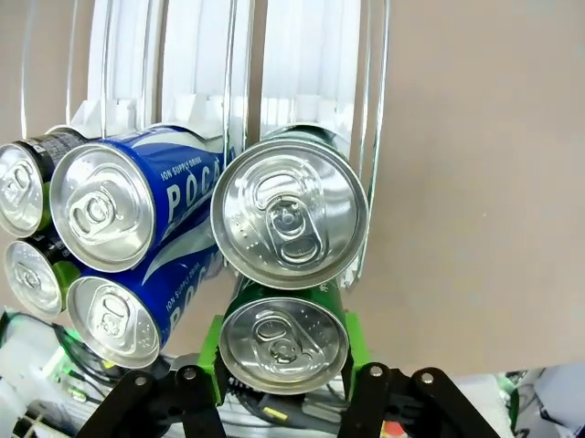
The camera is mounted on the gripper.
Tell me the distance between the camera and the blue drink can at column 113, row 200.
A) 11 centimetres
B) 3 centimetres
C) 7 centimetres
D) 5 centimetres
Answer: A) 11 centimetres
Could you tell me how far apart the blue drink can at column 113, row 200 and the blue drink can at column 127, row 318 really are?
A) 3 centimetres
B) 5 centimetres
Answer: B) 5 centimetres
